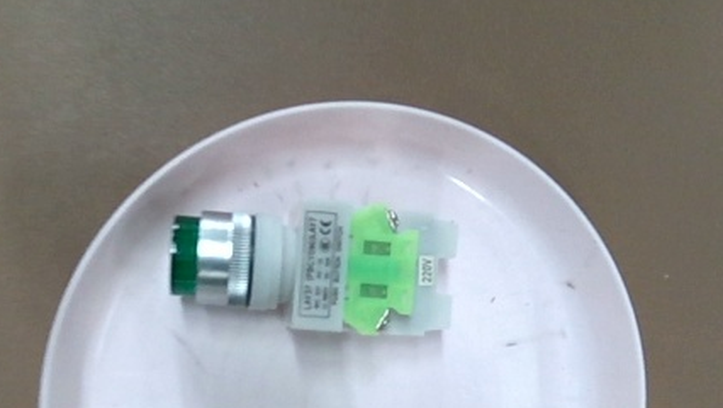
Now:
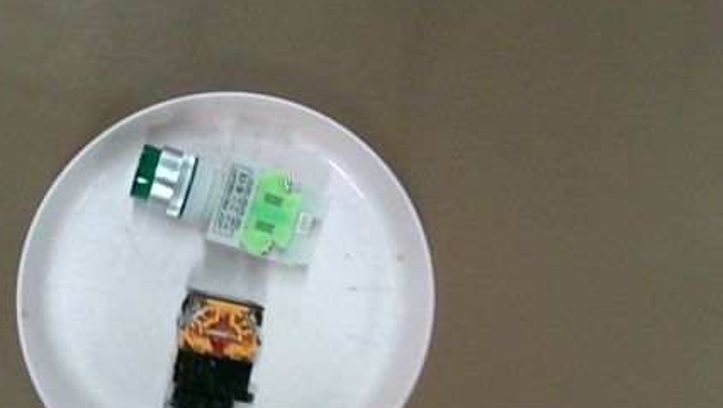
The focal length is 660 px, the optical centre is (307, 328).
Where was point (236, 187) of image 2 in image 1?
[320, 244]
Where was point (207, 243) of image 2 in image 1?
[296, 334]
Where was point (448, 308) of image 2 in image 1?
[654, 337]
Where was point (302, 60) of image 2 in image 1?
[366, 45]
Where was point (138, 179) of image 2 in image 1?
[176, 267]
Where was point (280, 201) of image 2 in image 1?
[388, 247]
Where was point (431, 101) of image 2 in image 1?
[559, 53]
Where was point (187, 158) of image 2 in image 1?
[239, 221]
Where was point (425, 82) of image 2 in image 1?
[543, 30]
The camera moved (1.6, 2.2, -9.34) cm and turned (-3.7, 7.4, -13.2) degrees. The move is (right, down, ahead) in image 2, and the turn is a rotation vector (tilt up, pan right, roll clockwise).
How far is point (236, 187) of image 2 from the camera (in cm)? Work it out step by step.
Match in image 1: (320, 244)
Lens distortion: small
Without the rotation = (320, 244) rotated by (3.7, -7.4, 13.2) degrees = (259, 196)
Disparity in x = 259 − 236 = 23 px
Pixels from centre = 259 − 307 = -48 px
Depth = (focal length × move right − pixels from centre × move ahead) / disparity = (660 × 1.6 − (-48) × (-9.34)) / 23 = (1056 − 448.32) / 23 = 607.68 / 23 = 26.4 cm
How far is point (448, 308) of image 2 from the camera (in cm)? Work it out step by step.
Match in image 1: (654, 337)
Lens distortion: small
Without the rotation = (654, 337) rotated by (3.7, -7.4, 13.2) degrees = (546, 360)
Disparity in x = 546 − 448 = 98 px
Pixels from centre = 546 − 307 = 239 px
Depth = (focal length × move right − pixels from centre × move ahead) / disparity = (660 × 1.6 − 239 × (-9.34)) / 98 = (1056 − (-2232.26)) / 98 = 3288.26 / 98 = 33.6 cm
